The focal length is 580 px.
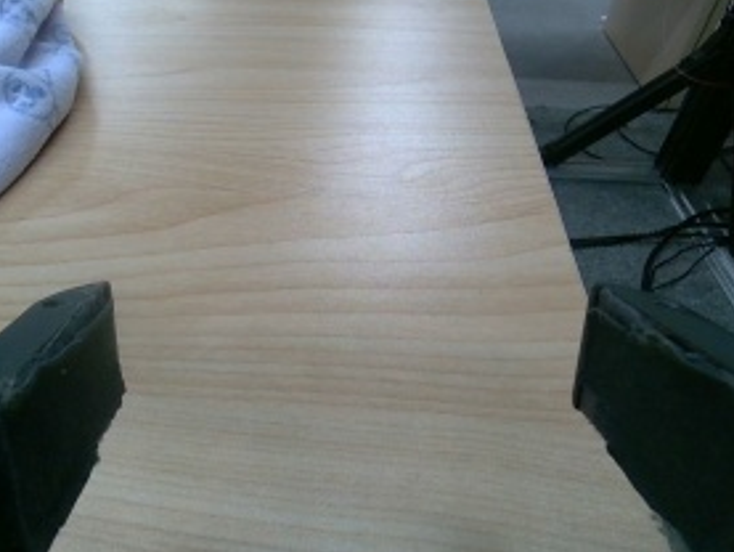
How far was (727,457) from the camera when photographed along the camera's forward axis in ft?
0.233

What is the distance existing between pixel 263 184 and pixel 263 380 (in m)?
0.086

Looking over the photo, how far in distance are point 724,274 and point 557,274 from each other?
3.972 feet

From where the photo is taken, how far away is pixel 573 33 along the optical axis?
1814 millimetres

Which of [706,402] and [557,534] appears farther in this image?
[557,534]

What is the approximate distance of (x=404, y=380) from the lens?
14.9 cm

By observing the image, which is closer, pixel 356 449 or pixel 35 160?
pixel 356 449

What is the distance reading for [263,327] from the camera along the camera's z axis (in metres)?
0.158

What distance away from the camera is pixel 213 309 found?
0.161m

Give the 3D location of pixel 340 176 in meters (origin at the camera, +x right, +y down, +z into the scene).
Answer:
(-0.010, -0.036, 0.212)

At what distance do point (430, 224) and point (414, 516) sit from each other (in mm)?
99

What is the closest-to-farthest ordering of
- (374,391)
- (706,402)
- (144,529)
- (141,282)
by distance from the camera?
1. (706,402)
2. (144,529)
3. (374,391)
4. (141,282)

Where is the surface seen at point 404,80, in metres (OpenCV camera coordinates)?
(0.016, -0.090, 0.271)

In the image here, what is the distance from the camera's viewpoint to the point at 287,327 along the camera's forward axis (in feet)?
0.520

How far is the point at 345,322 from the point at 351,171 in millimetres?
75

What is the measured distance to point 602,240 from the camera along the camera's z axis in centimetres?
124.5

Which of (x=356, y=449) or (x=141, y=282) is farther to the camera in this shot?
(x=141, y=282)

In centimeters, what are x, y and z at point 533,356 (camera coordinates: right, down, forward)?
(4.4, 2.1, 15.8)

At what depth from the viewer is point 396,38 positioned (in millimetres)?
306

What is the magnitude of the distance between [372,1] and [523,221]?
20.8 cm

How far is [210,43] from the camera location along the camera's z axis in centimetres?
29.0

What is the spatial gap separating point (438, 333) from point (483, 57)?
18.5cm

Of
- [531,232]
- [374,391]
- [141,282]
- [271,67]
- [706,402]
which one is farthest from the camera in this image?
[271,67]
